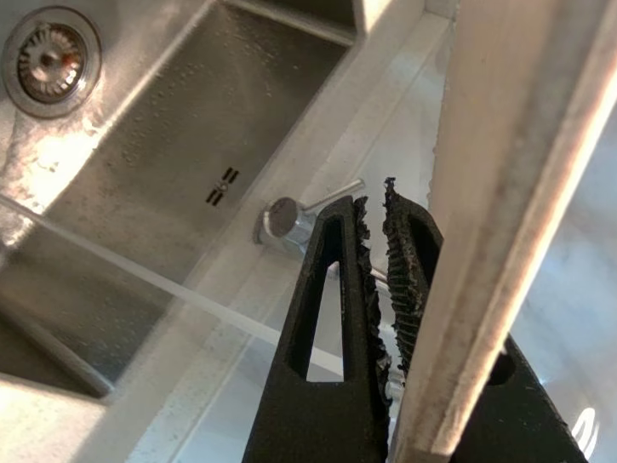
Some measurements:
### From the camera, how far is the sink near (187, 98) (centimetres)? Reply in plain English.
In camera coordinates, the sink near (187, 98) has a depth of 67.3 cm.

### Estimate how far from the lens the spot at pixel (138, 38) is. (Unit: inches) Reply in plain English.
The camera is separated from the spot at pixel (138, 38) by 25.6 in.

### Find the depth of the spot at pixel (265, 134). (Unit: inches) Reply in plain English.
In this image, the depth of the spot at pixel (265, 134) is roughly 25.3 in.

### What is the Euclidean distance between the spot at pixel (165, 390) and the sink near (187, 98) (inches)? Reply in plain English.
The real-world distance between the spot at pixel (165, 390) and the sink near (187, 98) is approximately 13.5 in.

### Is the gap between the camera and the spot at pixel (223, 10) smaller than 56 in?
Yes.

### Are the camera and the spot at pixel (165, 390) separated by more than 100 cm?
No.

